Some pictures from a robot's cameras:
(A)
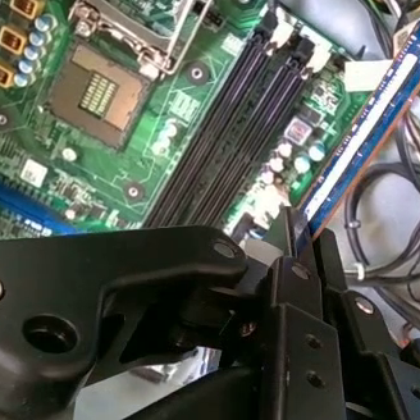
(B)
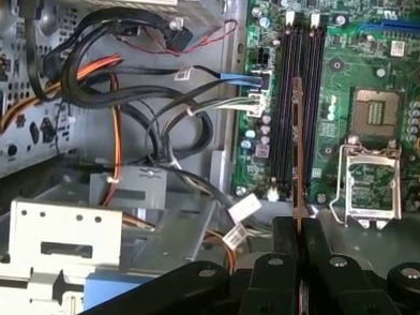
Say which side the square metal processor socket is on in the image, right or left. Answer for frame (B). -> right
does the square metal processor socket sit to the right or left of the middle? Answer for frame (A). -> left
